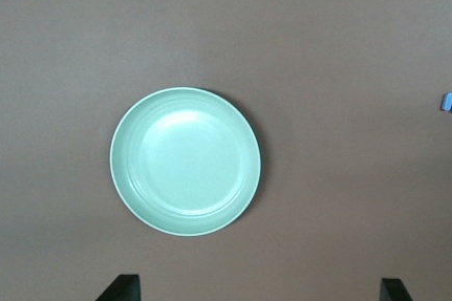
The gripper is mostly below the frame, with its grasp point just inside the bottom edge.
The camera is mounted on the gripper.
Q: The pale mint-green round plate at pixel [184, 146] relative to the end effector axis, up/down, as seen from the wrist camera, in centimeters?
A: Up 2.6 centimeters.
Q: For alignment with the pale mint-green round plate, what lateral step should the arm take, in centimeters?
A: Left 13.0 centimeters.
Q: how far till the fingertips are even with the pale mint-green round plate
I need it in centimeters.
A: 39.2 centimeters.
